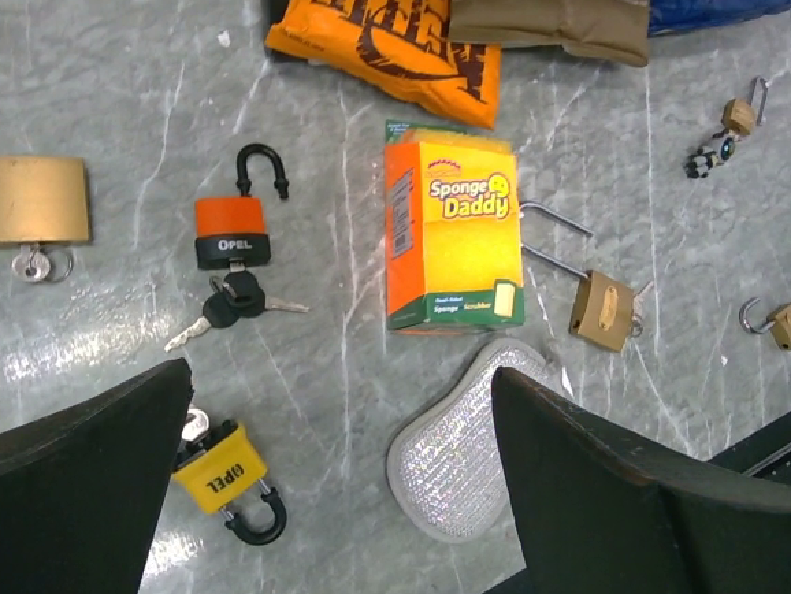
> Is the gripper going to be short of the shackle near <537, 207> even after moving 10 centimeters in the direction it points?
yes
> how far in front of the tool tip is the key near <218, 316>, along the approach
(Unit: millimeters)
Close to 133 millimeters.
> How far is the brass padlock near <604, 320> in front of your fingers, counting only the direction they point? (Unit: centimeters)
About 18.8 centimeters along the axis.
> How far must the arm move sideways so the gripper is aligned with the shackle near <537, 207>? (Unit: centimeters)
From here, 14.6 centimeters right.
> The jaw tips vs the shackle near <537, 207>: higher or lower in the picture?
The jaw tips are lower in the picture.
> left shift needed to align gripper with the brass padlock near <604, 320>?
no
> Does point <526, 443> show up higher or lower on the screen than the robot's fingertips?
Point <526, 443> is lower in the photo.
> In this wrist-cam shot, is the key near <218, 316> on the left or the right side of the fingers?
Left, no doubt.
